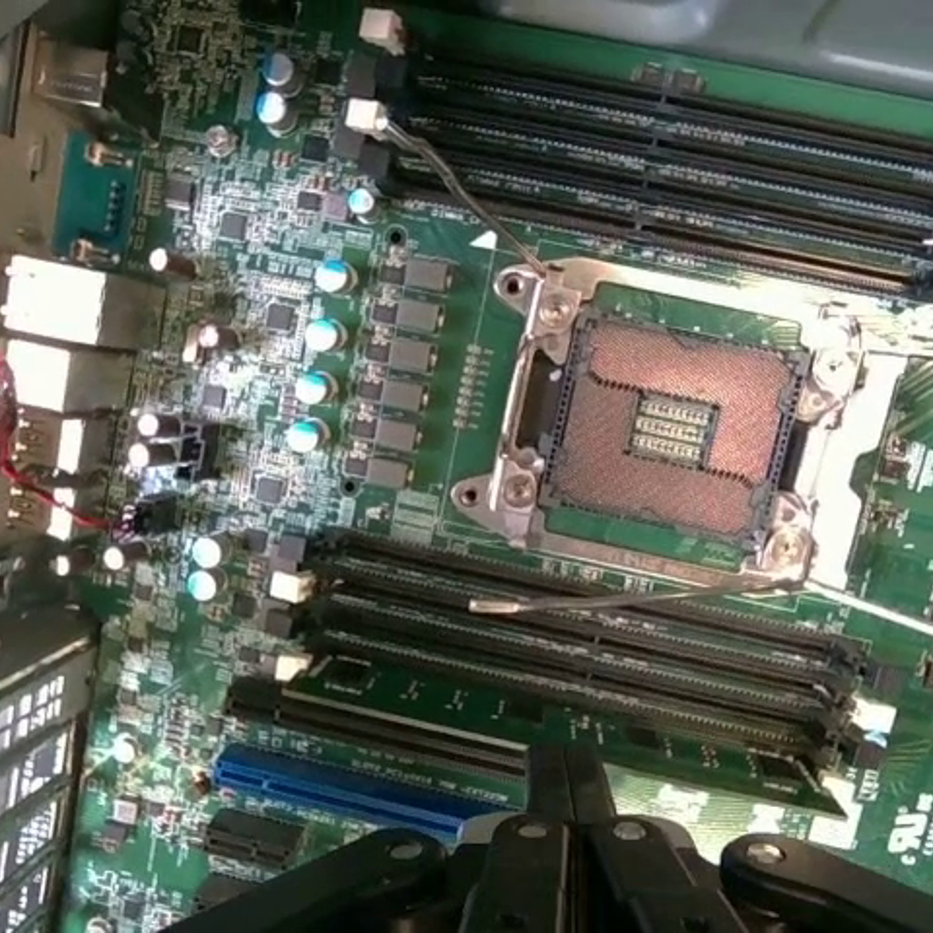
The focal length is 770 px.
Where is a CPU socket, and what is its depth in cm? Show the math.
Position in the image: (675, 428)
Edges: (560, 408), (784, 453)
Apparent span = sqrt((784 - 560)^2 + (453 - 408)^2) = 228 px
Real span: about 5.9 cm
Distance = focal length * real span / apparent span = 770 * 5.9 / 228 = 19.9 cm
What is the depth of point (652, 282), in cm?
19.5
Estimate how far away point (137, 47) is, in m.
0.195
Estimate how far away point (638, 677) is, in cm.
20.4
